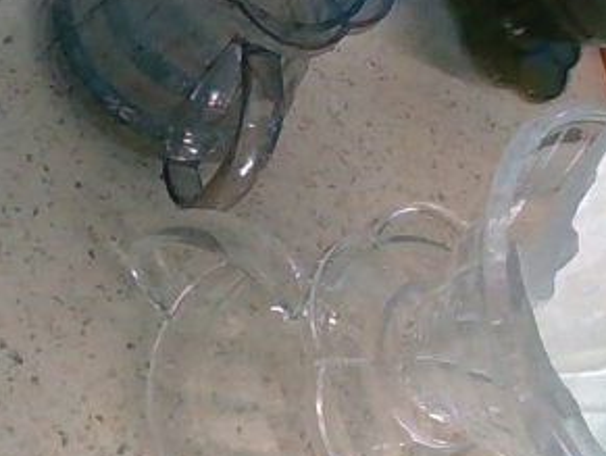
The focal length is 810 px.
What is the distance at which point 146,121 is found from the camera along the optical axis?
29.0 cm

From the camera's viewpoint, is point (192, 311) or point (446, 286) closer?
point (446, 286)

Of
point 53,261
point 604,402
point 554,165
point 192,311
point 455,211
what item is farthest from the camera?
point 455,211

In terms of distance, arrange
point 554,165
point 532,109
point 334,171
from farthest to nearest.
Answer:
point 532,109, point 334,171, point 554,165

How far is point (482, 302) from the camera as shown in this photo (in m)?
0.163

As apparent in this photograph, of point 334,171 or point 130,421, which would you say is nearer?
point 130,421

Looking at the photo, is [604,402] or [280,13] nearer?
[604,402]

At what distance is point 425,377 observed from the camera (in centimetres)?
21.2

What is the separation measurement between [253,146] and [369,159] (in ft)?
0.461

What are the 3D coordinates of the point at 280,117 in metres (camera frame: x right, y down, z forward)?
(-0.007, -0.035, 0.258)

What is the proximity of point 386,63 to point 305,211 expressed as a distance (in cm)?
10.5

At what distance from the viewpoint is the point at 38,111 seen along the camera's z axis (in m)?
0.301

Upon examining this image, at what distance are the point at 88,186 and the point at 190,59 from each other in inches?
2.65

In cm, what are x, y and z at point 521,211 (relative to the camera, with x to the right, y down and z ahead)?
(4.4, -0.3, 16.1)

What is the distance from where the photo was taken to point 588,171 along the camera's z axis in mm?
157

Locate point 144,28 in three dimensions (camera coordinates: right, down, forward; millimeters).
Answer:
(-53, -67, 269)

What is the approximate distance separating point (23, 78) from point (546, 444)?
0.232 meters

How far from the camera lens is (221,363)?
0.312m

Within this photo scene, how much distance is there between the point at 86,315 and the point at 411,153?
186 mm

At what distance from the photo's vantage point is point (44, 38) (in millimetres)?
309

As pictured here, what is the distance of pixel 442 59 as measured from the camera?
438mm

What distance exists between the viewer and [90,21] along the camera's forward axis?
279 millimetres

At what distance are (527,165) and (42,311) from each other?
0.595ft
